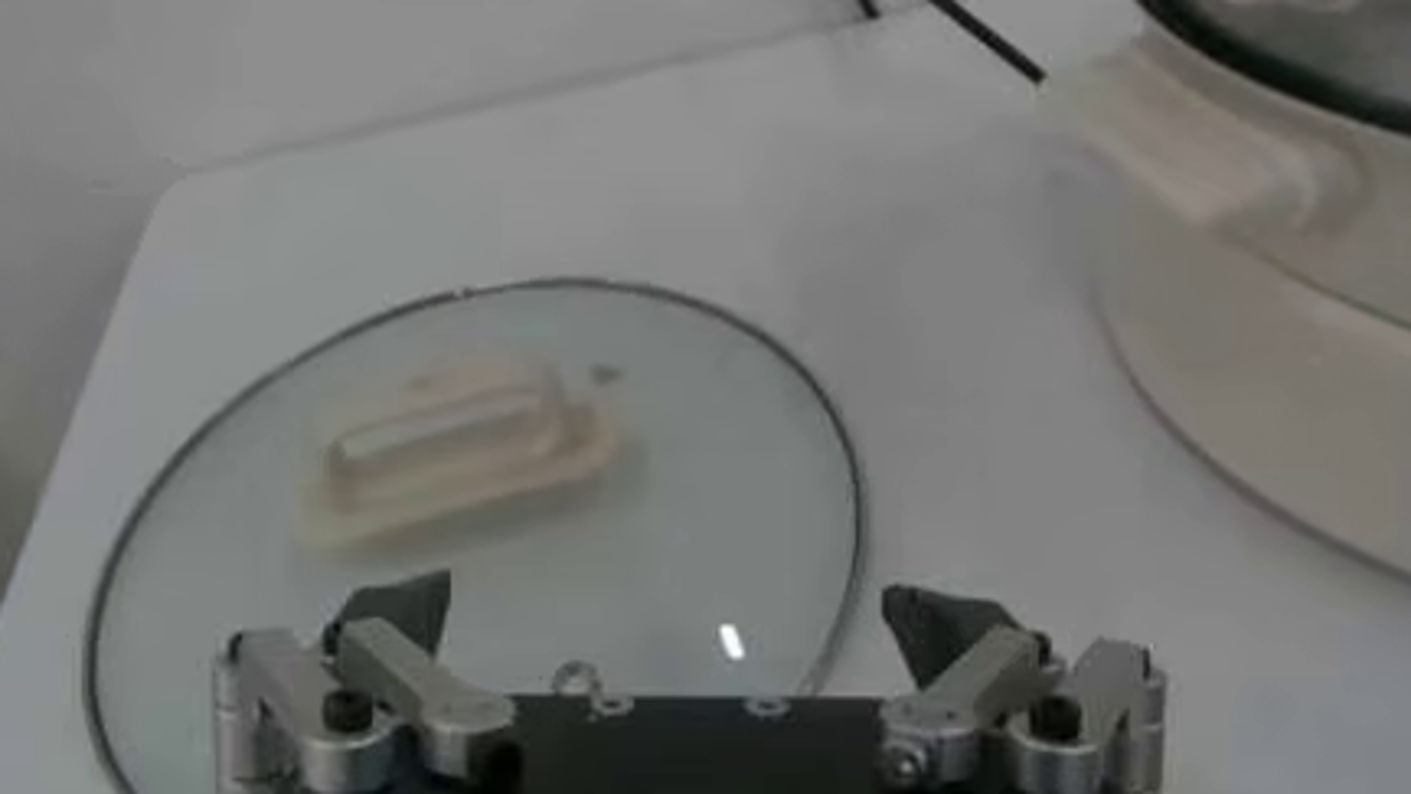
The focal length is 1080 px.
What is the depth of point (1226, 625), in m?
0.320
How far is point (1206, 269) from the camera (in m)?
0.334
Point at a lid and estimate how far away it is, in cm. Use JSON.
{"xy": [560, 439], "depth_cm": 36.7}
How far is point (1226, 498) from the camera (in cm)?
35.5
